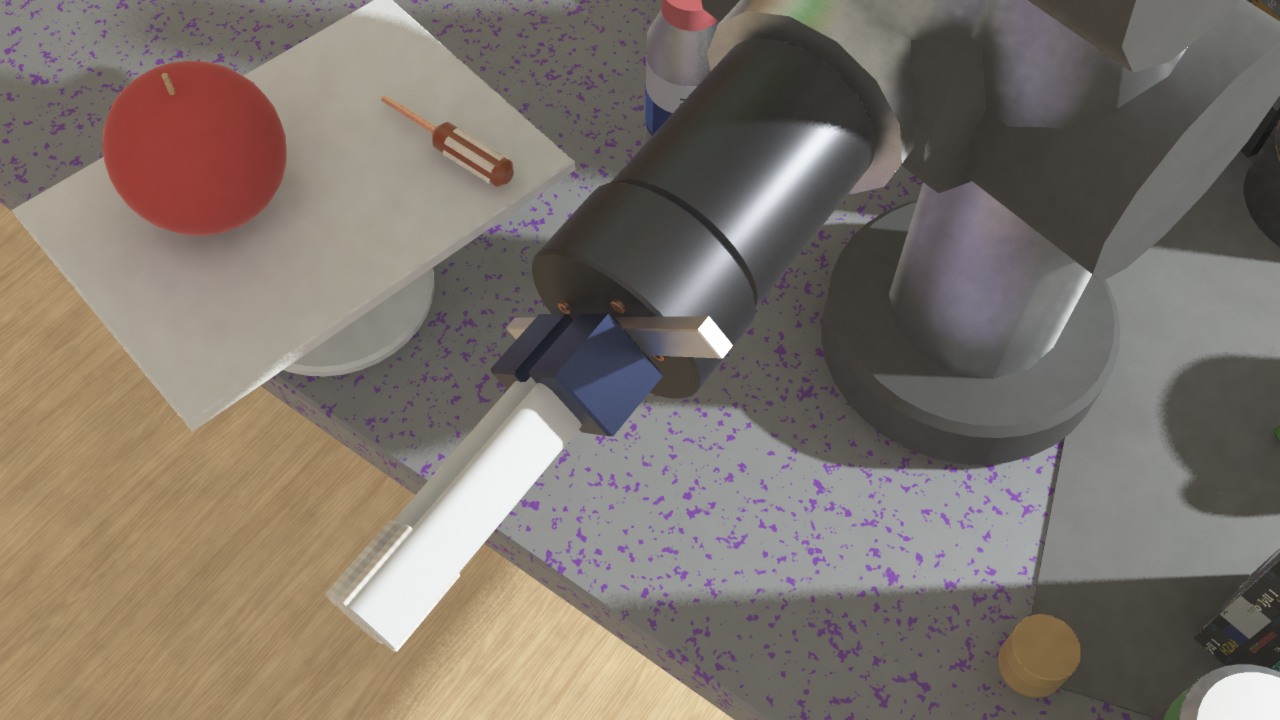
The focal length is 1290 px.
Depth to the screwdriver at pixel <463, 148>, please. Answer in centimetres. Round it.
58
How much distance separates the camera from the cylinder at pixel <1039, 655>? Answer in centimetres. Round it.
54
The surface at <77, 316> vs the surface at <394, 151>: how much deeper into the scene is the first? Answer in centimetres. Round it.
111
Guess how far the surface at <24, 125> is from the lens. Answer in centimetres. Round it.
72
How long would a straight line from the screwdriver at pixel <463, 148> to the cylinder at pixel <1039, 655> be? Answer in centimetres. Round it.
33
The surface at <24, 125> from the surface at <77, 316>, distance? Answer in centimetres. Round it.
107
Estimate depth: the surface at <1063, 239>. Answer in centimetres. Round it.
46
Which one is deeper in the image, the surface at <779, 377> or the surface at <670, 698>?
surface at <670, 698>
